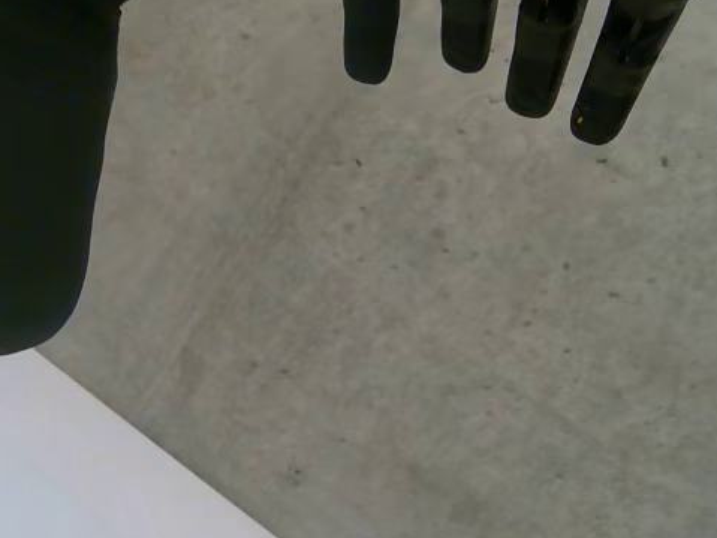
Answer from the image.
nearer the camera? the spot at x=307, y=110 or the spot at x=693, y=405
Closer: the spot at x=693, y=405
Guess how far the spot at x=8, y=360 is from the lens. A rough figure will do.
71 centimeters.
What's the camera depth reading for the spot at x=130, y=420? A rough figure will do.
Approximately 74 centimeters.
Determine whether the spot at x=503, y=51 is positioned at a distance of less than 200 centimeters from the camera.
yes
